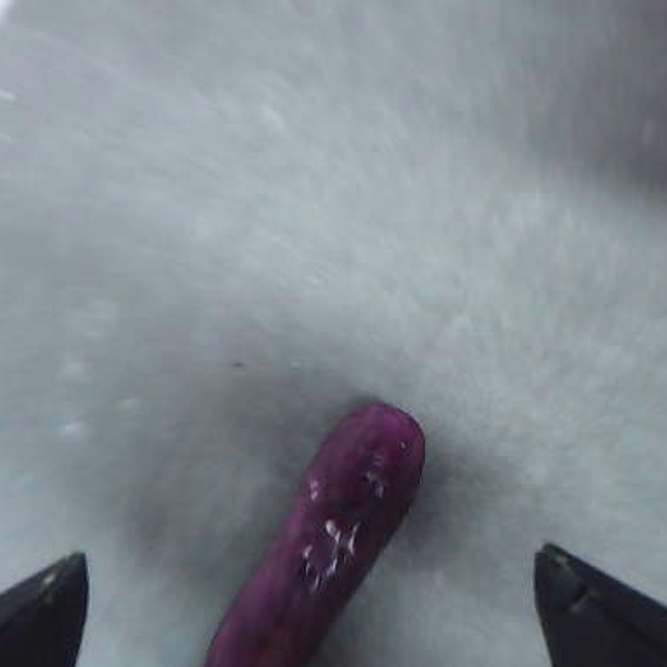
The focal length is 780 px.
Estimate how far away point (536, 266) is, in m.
0.327
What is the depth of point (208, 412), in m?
0.366
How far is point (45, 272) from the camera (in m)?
0.424
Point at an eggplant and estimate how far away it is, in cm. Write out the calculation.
Location: (318, 564)
Endpoints: (246, 580), (329, 627)
Size in pixels = sqrt((329 - 246)^2 + (627 - 580)^2) = 95 px
Physical size: about 3.6 cm
Depth = focal length * physical size / size in pixels = 780 * 3.6 / 95 = 29.6 cm
